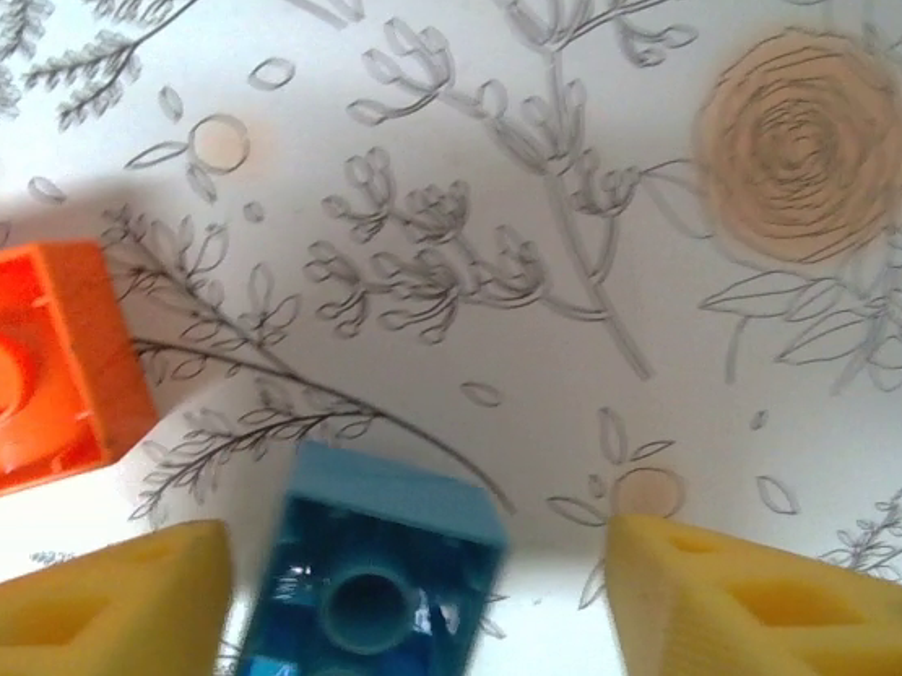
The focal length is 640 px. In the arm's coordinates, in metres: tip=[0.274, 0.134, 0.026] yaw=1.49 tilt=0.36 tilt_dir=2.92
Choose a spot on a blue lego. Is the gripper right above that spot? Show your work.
Blue lego: pixel (385, 556)
Going straight down, the gripper lands at: (419, 546)
Offset right in the picture ~ -0.005 m
Offset up in the picture ~ 0.004 m
Picture right, in the arm's axes = (cos(yaw), sin(yaw)) = (cos(1.49), sin(1.49)) = (0.081, 0.997)
Picture up, in the arm's axes = (-sin(yaw), cos(yaw)) = (-0.997, 0.081)
Move = offset right * picture right + offset up * picture up = -0.005 * (0.081, 0.997) + 0.004 * (-0.997, 0.081) = (-0.004, -0.005) m
Target = tip + move = (0.274, 0.134) + (-0.004, -0.005) = (0.270, 0.129) m
Length of the move = sqrt((-0.004)**2 + (-0.005)**2) = 0.006 m
Lined up (within 0.02 m)? 0.006 < 0.02, so yes
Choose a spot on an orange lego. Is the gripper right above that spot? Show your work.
Orange lego: pixel (18, 385)
Going straight down, the gripper lands at: (419, 546)
Offset right in the picture ~ -0.054 m
Offset up in the picture ~ 0.027 m
Picture right, in the arm's axes = (cos(yaw), sin(yaw)) = (cos(1.49), sin(1.49)) = (0.081, 0.997)
Picture up, in the arm's axes = (-sin(yaw), cos(yaw)) = (-0.997, 0.081)
Move = offset right * picture right + offset up * picture up = -0.054 * (0.081, 0.997) + 0.027 * (-0.997, 0.081) = (-0.031, -0.052) m
Target = tip + move = (0.274, 0.134) + (-0.031, -0.052) = (0.243, 0.082) m
Length of the move = sqrt((-0.031)**2 + (-0.052)**2) = 0.061 m
Lined up (within 0.02 m)? 0.061 >= 0.02, so no
